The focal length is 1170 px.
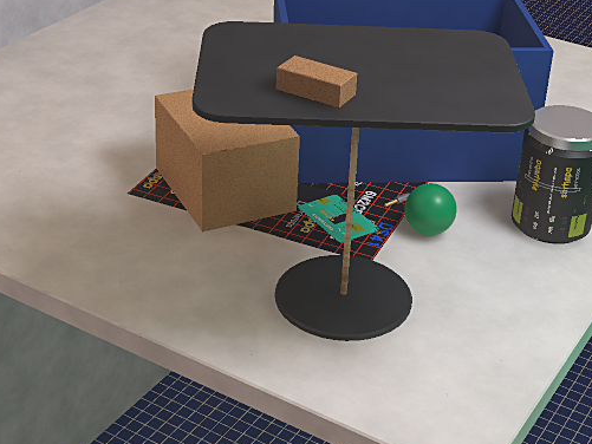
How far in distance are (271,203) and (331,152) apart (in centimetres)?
10.6

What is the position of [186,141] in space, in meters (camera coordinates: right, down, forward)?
(-0.118, -0.087, 1.253)

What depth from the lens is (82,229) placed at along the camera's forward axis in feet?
4.14

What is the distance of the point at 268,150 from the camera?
49.15 inches

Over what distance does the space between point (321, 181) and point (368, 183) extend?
0.05 meters

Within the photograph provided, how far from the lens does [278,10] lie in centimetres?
137.8

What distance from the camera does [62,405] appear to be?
2.07 metres

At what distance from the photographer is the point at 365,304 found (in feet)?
3.79

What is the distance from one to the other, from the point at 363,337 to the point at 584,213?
1.007 ft

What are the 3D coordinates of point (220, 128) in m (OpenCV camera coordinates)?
(-0.082, -0.102, 1.263)

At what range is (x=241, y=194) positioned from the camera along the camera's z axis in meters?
1.26

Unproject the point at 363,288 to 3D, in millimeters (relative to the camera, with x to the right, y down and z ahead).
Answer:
(68, 67, 1178)

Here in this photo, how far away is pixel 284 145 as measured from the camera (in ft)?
4.12

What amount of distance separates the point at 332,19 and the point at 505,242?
0.38 m

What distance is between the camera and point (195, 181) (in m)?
1.25

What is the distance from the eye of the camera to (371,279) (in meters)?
1.19
